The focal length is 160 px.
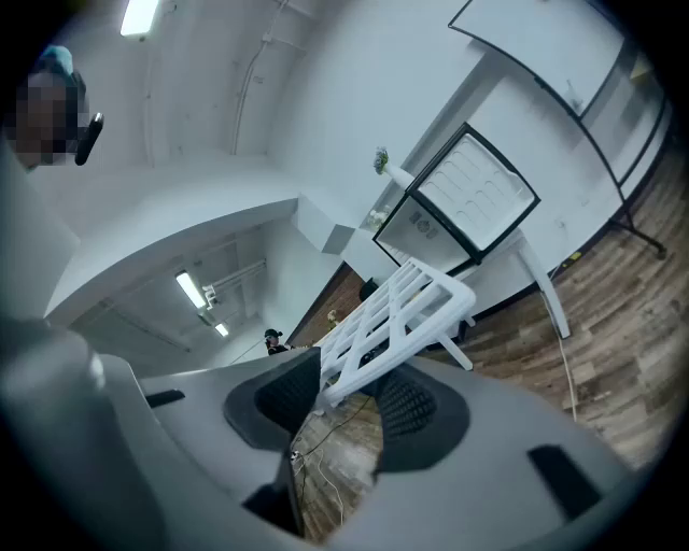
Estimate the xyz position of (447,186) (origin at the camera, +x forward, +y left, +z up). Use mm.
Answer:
(551, -417, 356)

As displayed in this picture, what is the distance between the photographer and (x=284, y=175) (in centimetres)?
157.5

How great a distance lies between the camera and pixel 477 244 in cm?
55.4

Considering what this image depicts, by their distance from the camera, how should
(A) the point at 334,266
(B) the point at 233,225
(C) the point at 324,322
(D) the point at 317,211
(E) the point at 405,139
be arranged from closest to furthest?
(E) the point at 405,139 → (B) the point at 233,225 → (D) the point at 317,211 → (A) the point at 334,266 → (C) the point at 324,322

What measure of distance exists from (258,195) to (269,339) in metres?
1.88

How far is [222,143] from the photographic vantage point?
1301 mm

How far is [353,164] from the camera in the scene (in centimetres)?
117.7

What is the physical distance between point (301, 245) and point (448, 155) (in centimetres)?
191.8

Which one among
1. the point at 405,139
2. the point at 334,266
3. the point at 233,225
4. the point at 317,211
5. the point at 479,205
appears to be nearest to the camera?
the point at 479,205

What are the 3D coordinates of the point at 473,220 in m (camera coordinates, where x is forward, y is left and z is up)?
(0.541, -0.520, 0.219)

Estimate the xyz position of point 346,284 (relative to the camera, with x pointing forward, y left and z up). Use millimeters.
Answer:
(2135, -17, -140)

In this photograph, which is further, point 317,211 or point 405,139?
point 317,211

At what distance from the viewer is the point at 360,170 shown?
1176mm

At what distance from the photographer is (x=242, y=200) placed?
3.747 ft

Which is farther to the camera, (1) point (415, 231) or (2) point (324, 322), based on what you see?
(2) point (324, 322)

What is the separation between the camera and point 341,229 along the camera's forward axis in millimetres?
1407

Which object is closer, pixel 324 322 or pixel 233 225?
pixel 233 225

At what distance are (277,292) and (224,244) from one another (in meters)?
1.52

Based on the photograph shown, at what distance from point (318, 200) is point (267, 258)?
2.05m

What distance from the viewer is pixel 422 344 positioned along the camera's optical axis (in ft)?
0.24

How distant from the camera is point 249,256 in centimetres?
299.7

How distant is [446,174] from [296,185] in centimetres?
146.5

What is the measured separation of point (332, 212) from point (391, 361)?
145.5 cm
